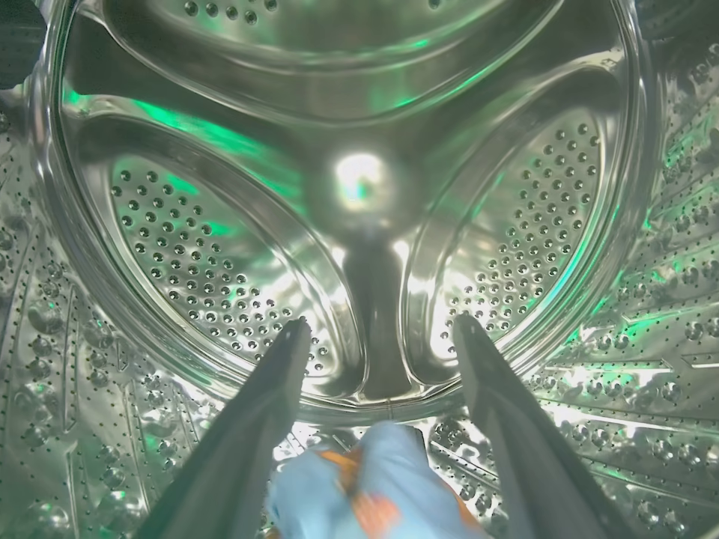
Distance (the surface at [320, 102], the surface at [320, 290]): 15.9 cm
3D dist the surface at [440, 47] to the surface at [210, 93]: 17.9 cm
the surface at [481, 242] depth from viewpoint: 33.8 cm
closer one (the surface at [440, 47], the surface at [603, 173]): the surface at [440, 47]
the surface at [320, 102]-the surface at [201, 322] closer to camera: the surface at [320, 102]
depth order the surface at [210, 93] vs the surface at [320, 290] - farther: the surface at [320, 290]
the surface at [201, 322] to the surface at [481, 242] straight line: 28.3 cm
